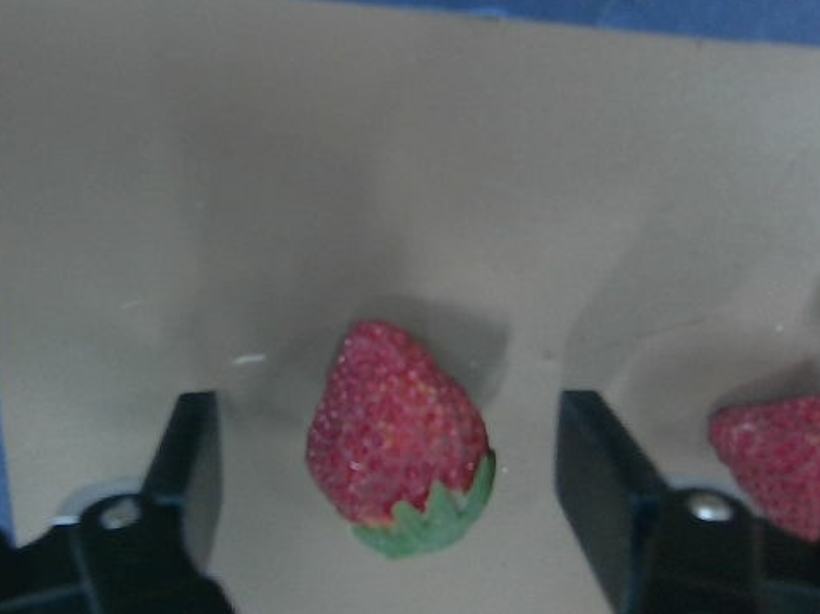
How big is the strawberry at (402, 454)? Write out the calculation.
Real span ≈ 3.3 cm
Endpoints: (329, 378), (469, 524)
Span in pixels = √((469 - 329)² + (524 - 378)²) = 202 px
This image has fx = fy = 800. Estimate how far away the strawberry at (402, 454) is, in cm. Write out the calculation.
Distance from the camera = focal length × real span / span in pixels = 800 × 3.3 / 202 = 13.1 cm
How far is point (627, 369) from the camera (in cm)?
15.6
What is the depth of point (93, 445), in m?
0.16
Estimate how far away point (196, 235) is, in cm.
13.1
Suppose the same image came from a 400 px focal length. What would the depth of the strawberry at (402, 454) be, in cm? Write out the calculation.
Distance from the camera = focal length × real span / span in pixels = 400 × 3.3 / 202 = 6.5 cm
